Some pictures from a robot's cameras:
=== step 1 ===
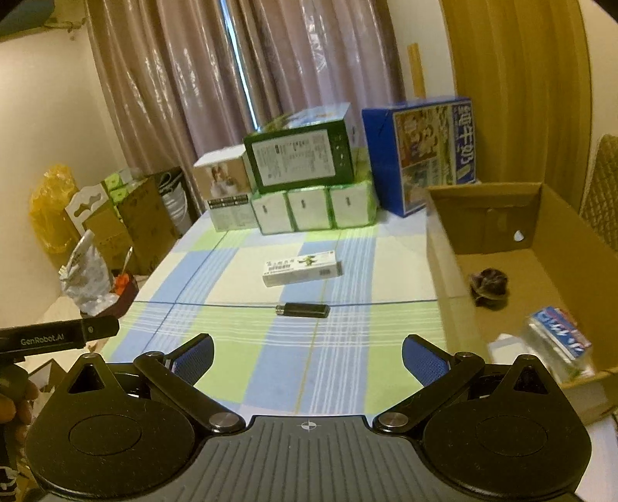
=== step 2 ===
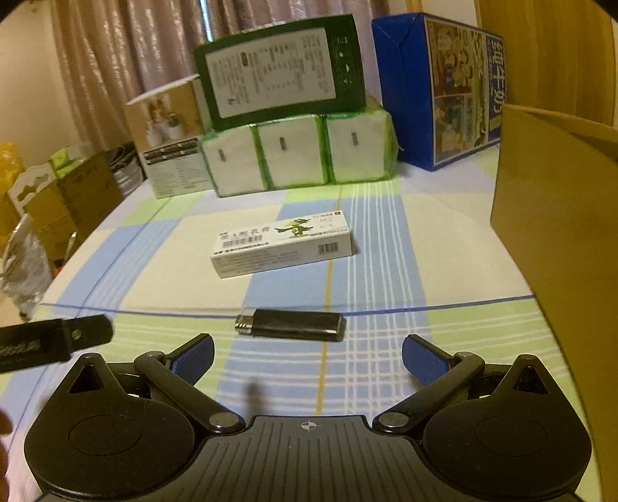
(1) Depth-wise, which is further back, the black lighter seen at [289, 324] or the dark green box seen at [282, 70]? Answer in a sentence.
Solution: Of the black lighter seen at [289, 324] and the dark green box seen at [282, 70], the one farther from the camera is the dark green box.
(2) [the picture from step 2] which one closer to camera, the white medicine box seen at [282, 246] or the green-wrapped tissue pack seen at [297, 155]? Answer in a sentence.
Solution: Of the two, the white medicine box seen at [282, 246] and the green-wrapped tissue pack seen at [297, 155], the one nearest the camera is the white medicine box.
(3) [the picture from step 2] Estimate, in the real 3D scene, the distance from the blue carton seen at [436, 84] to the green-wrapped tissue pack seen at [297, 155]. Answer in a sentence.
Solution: The direct distance between the blue carton seen at [436, 84] and the green-wrapped tissue pack seen at [297, 155] works out to 0.208 meters.
